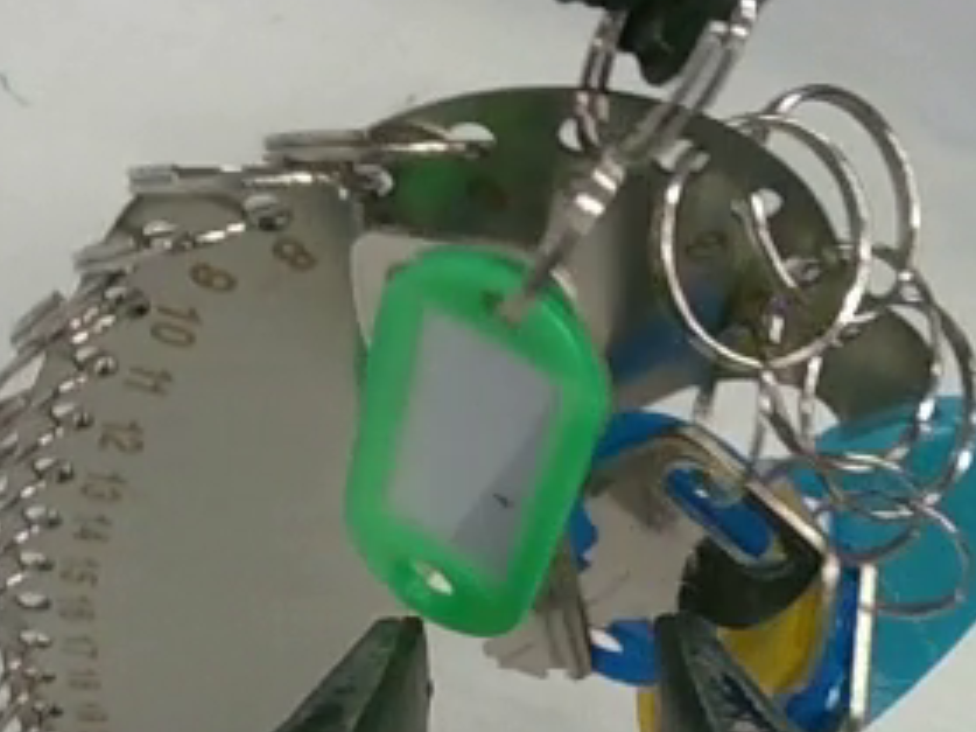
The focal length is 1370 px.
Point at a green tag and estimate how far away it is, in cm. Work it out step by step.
Pixel: (484, 415)
Endpoints: (362, 408), (587, 475)
Size in pixels = √((587 - 362)² + (475 - 408)²) = 235 px
Physical size ≈ 2.0 cm
Distance = focal length · physical size / size in pixels = 1370 · 2.0 / 235 = 11.7 cm
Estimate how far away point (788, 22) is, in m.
0.466
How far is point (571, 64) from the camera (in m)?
0.429
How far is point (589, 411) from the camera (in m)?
0.109
